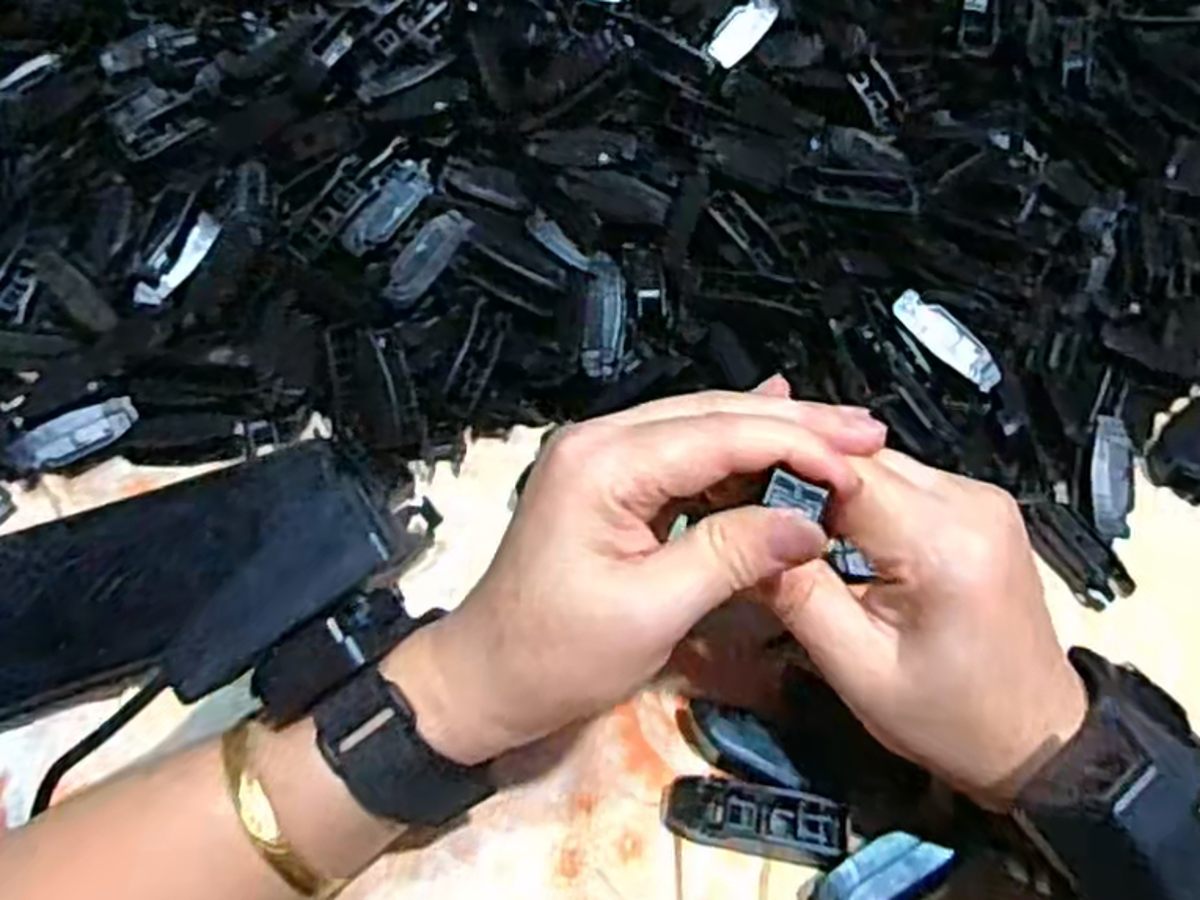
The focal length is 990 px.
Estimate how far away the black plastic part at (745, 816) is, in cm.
31.8
